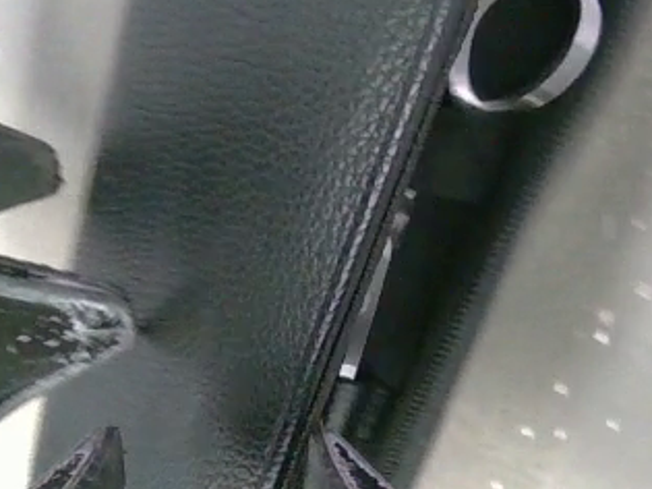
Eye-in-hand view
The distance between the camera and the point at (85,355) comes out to 6.3 inches.
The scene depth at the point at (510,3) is 6.6 inches.
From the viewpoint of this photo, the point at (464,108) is 7.0 inches away.
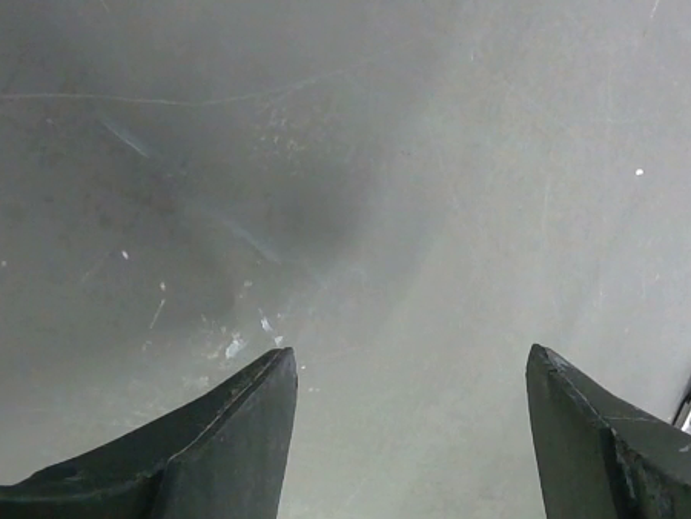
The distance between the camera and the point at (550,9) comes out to 7.0 inches.
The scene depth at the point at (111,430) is 6.2 inches.
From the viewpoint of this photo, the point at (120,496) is 2.5 inches away.
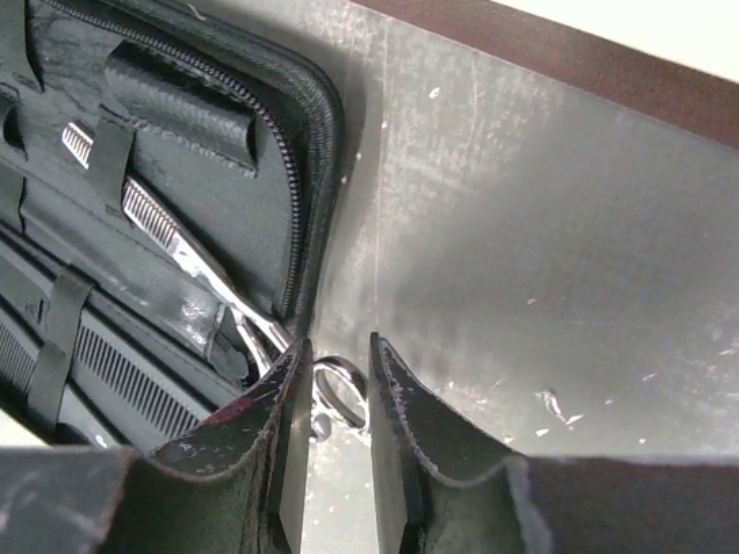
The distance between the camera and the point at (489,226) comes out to 5.2 inches.
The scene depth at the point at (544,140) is 4.6 inches.
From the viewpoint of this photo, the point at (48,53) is 6.9 inches away.
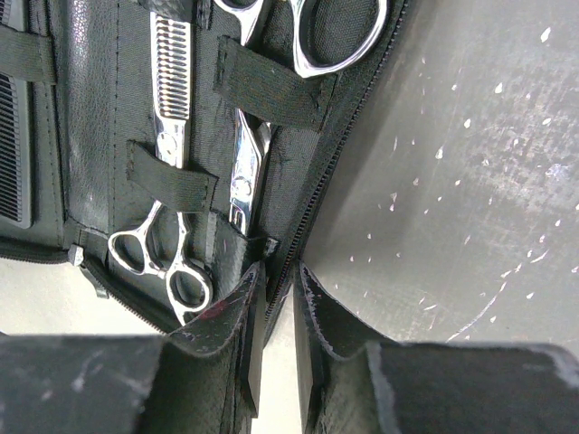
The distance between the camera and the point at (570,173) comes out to 4.0 inches.
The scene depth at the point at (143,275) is 7.0 inches.
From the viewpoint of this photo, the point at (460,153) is 4.3 inches away.
